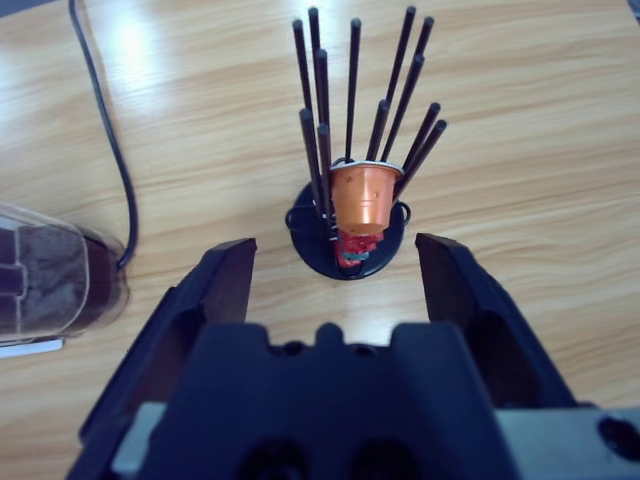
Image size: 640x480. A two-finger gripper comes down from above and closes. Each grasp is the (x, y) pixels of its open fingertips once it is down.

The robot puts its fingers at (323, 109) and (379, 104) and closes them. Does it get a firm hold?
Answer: Yes

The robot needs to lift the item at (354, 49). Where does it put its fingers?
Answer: [[326, 87], [376, 87]]

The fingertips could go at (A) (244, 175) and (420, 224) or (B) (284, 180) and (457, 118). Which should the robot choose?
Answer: B

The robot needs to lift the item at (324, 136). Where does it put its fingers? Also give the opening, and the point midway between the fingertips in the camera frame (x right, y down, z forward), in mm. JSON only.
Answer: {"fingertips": [[289, 163], [445, 155]], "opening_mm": 74, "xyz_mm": [18, -45, 140]}

